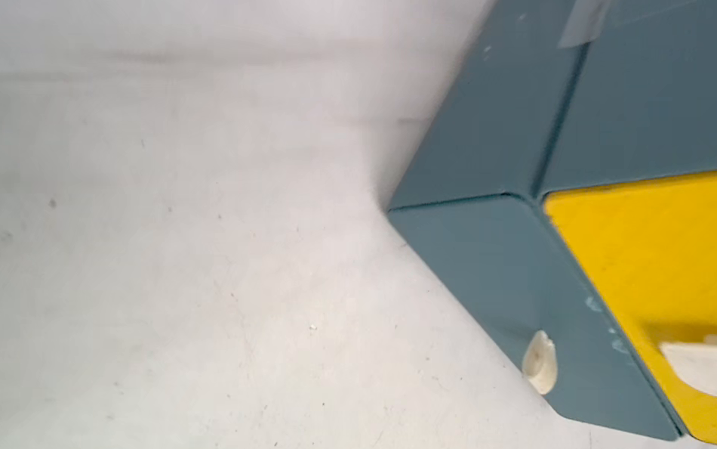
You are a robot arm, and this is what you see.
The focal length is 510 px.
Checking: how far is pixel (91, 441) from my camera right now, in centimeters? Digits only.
15.0
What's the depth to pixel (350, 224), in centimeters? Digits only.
21.0
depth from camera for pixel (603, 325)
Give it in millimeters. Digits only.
201
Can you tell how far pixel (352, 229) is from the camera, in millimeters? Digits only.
211
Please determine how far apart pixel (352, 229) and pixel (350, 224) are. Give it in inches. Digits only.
0.1
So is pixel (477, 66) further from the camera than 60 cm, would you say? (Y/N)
N
